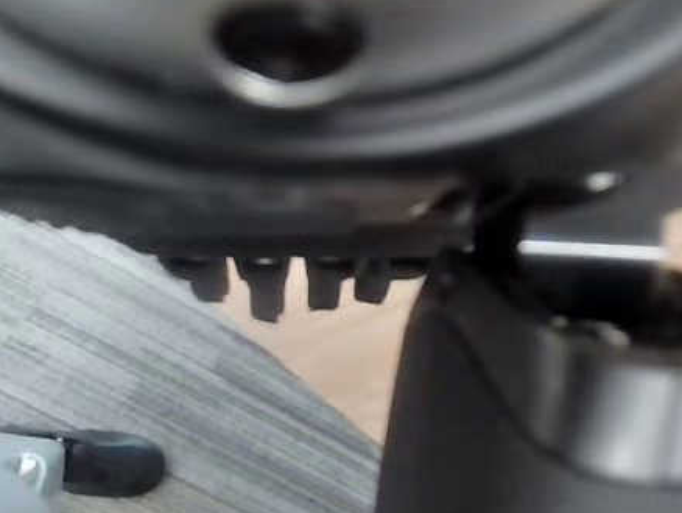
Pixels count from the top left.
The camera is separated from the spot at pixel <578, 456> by 4.2 centimetres.
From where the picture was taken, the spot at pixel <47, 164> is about 4.9 centimetres away.
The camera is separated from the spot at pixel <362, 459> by 61.7 centimetres.
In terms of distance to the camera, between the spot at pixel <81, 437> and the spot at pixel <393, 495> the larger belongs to the spot at pixel <81, 437>.
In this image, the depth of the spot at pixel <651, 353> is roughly 4.2 centimetres.
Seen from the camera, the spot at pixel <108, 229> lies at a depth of 6.1 centimetres.
